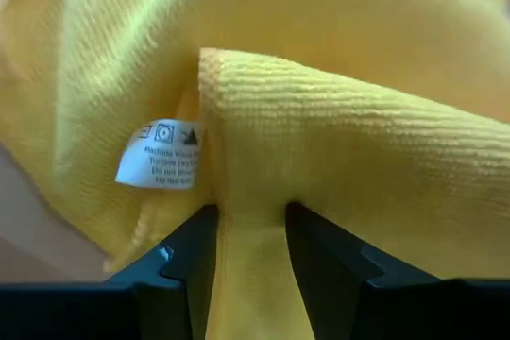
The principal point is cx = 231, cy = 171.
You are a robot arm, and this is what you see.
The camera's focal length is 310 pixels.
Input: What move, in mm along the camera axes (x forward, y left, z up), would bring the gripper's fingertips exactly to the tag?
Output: -20, 31, 20
